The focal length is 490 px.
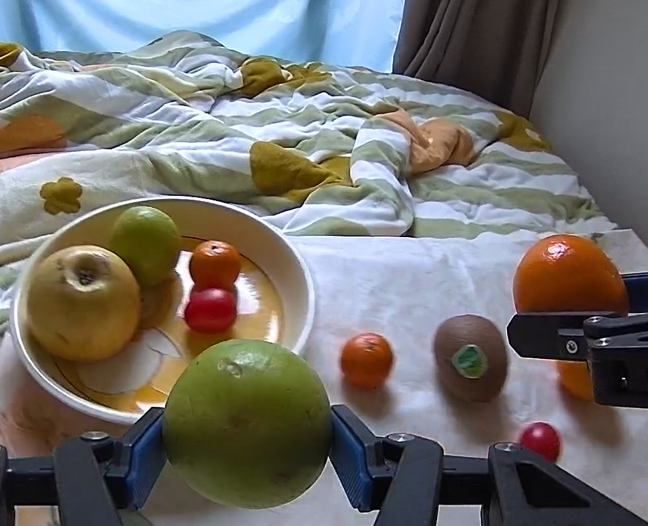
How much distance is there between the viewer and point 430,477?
0.086m

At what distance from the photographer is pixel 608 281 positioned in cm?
17.9

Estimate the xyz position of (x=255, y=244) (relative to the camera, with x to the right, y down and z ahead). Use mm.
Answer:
(-50, -13, 354)

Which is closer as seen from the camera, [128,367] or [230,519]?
[230,519]

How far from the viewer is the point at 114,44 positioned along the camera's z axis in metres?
1.300

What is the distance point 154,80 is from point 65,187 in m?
0.408

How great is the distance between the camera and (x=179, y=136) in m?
0.800

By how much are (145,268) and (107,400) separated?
92 mm

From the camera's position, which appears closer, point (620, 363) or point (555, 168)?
point (620, 363)

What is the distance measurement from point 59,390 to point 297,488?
165mm

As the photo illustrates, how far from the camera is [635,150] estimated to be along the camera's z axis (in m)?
0.982

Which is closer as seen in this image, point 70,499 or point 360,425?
point 70,499

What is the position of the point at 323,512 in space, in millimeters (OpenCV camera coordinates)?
(3, 131, 235)

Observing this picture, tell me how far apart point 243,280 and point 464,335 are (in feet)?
0.512

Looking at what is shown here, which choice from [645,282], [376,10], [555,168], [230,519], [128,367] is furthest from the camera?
[376,10]

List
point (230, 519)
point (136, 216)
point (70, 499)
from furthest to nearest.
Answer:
1. point (136, 216)
2. point (230, 519)
3. point (70, 499)

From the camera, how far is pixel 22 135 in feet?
2.300

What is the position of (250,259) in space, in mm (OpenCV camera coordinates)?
(-54, -2, 357)

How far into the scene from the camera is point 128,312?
0.263m

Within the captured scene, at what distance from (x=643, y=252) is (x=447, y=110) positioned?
762 mm

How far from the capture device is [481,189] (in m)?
0.912

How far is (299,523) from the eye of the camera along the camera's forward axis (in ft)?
0.748

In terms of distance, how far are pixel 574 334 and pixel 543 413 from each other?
0.556ft
